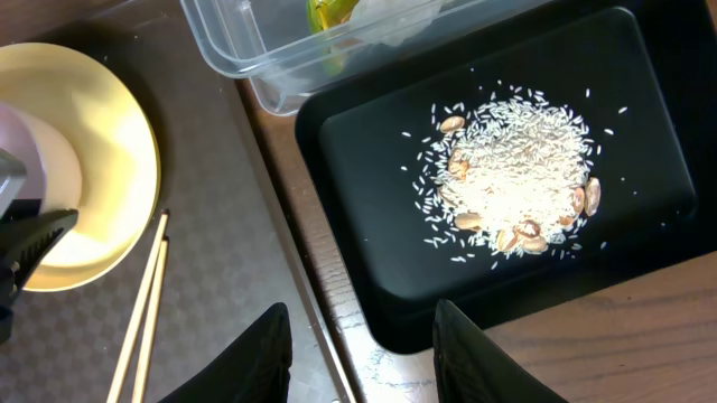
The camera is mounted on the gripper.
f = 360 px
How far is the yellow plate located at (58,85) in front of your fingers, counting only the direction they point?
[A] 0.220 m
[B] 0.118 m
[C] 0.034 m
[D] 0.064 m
A
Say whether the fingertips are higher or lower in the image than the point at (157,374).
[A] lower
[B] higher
B
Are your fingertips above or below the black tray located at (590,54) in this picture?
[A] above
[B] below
B
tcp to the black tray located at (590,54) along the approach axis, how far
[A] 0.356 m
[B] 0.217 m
B
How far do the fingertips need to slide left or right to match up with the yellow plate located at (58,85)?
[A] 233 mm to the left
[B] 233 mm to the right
A
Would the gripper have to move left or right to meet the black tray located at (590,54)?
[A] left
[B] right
B
